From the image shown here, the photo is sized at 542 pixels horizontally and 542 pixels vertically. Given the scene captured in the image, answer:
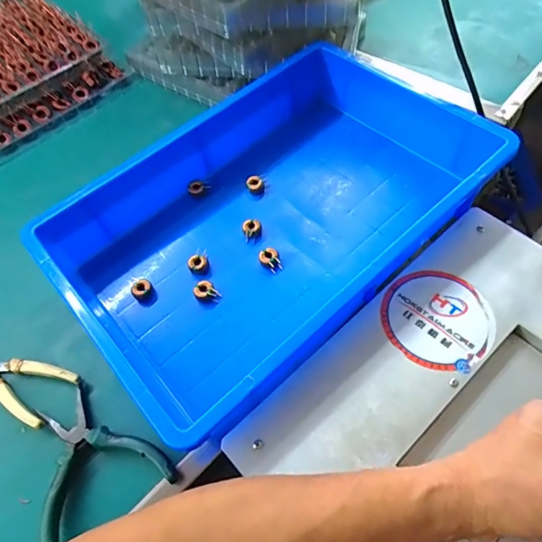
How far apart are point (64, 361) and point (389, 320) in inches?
12.82

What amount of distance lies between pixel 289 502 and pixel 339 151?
1.403 feet

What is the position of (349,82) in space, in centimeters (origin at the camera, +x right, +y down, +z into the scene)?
(10.1, -24.2, 54.6)

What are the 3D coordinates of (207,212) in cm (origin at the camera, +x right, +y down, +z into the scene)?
(-7.9, -7.3, 52.6)

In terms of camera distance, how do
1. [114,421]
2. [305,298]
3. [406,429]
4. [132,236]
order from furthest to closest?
[132,236]
[305,298]
[114,421]
[406,429]

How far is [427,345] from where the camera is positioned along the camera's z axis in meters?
0.37

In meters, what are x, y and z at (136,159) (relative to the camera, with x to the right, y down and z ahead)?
(-0.149, -0.123, 0.470)

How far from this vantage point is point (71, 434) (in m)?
0.38

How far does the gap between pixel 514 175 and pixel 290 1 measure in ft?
3.92

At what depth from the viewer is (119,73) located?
694 millimetres

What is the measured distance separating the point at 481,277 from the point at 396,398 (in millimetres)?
148

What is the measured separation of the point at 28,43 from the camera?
66.7cm

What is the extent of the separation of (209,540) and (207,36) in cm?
58.1

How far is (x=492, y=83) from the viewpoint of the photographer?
60.8 cm

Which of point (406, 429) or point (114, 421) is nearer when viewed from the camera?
point (406, 429)

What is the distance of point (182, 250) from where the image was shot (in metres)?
0.48

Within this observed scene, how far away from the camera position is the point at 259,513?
266 millimetres

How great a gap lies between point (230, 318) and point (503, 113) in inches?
18.20

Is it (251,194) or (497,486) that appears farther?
(251,194)

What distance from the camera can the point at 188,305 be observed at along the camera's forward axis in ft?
1.48

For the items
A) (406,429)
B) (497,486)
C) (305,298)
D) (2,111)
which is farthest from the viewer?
(2,111)

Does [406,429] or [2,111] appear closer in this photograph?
[406,429]

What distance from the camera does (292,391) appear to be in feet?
1.18
